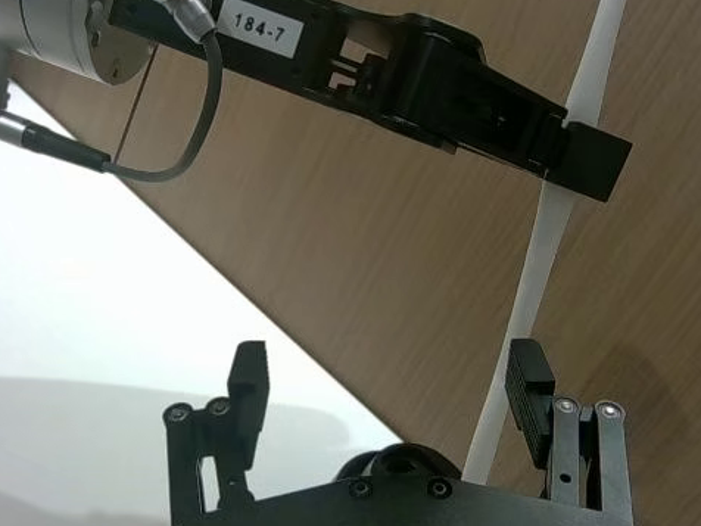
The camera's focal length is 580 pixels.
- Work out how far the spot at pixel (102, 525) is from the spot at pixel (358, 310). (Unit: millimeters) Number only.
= 249
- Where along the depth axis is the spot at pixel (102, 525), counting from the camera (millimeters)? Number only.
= 295
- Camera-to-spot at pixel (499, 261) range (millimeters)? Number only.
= 415
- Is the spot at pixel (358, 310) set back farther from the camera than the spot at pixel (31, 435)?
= Yes.
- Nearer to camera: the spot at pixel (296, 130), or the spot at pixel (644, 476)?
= spot at pixel (644, 476)
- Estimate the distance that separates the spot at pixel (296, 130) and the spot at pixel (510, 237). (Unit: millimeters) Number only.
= 208
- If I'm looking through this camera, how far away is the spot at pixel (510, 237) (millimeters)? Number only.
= 409
